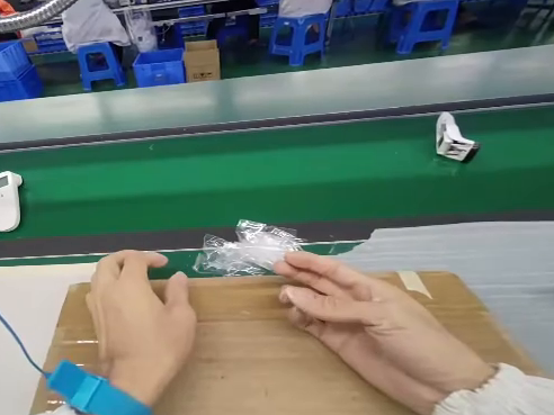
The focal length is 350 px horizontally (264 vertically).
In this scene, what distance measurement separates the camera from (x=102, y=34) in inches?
107.52

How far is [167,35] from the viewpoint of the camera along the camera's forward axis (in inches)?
148.68

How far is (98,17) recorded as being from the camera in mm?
2572

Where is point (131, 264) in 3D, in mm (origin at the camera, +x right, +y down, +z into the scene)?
(-119, 66, 281)

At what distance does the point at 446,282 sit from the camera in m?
0.392

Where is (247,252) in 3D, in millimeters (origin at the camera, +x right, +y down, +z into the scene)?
(-32, 62, 388)

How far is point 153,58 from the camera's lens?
2707mm

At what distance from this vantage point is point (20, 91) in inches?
105.33

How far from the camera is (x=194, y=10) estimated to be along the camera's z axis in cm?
411.0

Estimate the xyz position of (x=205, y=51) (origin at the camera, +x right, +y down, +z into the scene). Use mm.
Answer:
(-557, -1718, 2801)

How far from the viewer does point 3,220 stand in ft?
1.278

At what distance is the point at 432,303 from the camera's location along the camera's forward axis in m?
0.371
